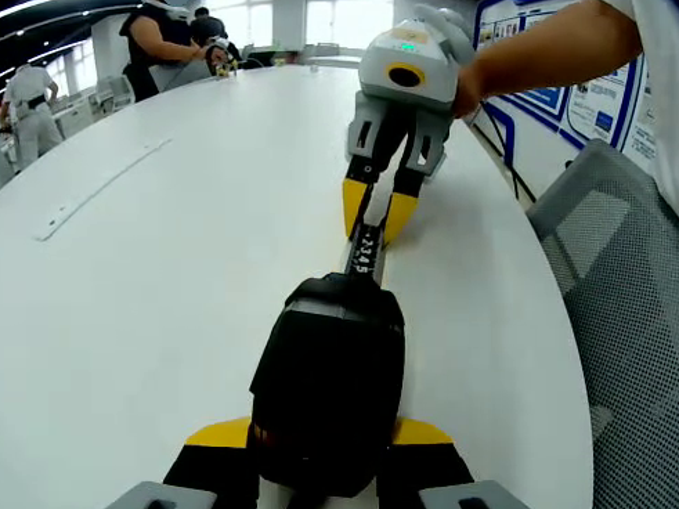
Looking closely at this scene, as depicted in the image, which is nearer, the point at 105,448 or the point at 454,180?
the point at 105,448

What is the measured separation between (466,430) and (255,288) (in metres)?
0.170

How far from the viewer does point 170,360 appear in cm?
15.3

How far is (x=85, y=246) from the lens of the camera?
225mm

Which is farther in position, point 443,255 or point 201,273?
point 443,255

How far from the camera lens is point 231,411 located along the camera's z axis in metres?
0.135

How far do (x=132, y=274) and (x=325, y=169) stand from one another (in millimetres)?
252

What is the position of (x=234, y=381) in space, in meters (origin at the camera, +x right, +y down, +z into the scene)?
(-0.061, 0.072, 0.149)

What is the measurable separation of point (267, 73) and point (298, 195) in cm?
125.2

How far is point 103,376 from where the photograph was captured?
0.133 meters

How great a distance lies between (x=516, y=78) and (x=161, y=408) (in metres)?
0.427

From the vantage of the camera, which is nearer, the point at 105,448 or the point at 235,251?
the point at 105,448

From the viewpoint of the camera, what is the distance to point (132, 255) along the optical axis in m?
0.220

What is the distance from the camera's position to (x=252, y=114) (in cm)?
57.2

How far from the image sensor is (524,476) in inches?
4.30

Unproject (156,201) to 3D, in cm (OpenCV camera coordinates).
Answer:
(-20.9, -6.7, 28.8)

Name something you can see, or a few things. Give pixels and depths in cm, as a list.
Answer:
- tape measure (329, 376): 7.3 cm

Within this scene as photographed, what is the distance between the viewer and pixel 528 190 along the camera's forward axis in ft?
7.101
